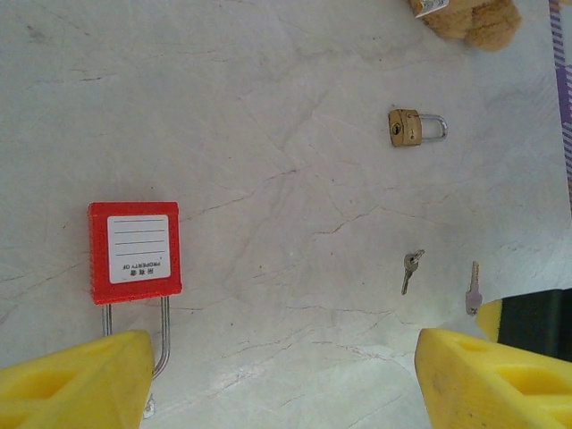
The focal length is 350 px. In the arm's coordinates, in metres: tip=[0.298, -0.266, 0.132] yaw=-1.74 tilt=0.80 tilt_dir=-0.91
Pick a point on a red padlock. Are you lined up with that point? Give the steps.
Red padlock: at (134, 253)
Going straight down, the gripper lands at: (163, 303)
Error right in the image ≈ -0.019 m
Error up in the image ≈ 0.025 m
Image right, in the arm's axes = (cos(yaw), sin(yaw)) = (cos(-1.74), sin(-1.74)) = (-0.168, -0.986)
Image up, in the arm's axes = (-sin(yaw), cos(yaw)) = (0.986, -0.168)
Move = error right · image right + error up · image up = -0.019 · (-0.168, -0.986) + 0.025 · (0.986, -0.168) = (0.028, 0.015) m
Goal = tip + move = (0.298, -0.266) + (0.028, 0.015) = (0.326, -0.251) m
Length of the move = √(0.028² + 0.015²) = 0.032 m
Lined up (within 0.02 m)? 0.032 ≥ 0.02, so no
